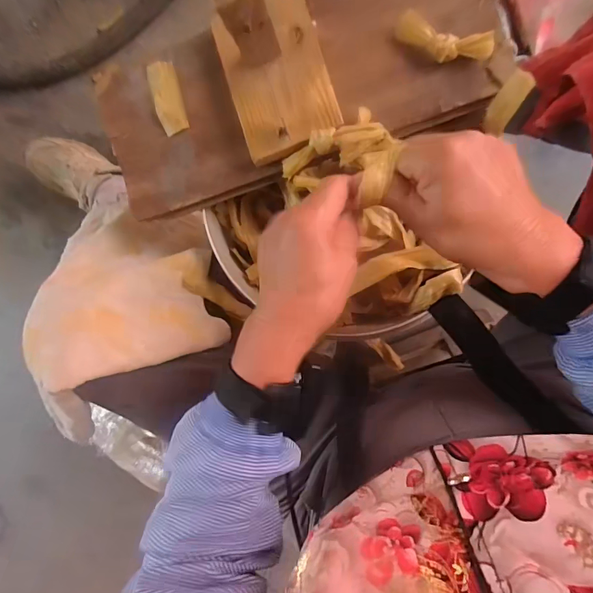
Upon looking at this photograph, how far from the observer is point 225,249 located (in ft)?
1.448

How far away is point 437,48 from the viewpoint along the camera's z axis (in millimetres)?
341

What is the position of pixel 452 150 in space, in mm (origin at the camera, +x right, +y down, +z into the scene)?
(98, -92, 243)

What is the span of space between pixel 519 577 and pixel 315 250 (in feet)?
0.651

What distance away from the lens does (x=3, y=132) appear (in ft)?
2.713

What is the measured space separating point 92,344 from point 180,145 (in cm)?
21.9

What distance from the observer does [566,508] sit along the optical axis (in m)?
0.187

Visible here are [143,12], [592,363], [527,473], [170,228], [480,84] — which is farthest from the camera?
[143,12]

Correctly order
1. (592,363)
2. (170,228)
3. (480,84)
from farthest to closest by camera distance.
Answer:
(170,228) > (480,84) > (592,363)

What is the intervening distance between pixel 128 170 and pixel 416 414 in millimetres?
376

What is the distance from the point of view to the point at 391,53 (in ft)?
1.199

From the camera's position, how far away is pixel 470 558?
0.633 ft

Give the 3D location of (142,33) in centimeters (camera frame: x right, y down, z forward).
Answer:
(-31.3, -53.5, 78.1)

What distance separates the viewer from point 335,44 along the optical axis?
380 mm

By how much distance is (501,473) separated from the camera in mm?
224

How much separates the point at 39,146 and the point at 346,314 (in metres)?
0.635

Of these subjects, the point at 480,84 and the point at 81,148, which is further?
the point at 81,148

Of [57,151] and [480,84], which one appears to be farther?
[57,151]

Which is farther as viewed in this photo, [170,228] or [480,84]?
[170,228]

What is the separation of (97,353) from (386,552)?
279 millimetres

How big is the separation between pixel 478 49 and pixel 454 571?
39.5 centimetres

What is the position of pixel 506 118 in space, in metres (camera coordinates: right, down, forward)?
(0.189, -0.161, 0.350)

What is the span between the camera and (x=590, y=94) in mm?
296
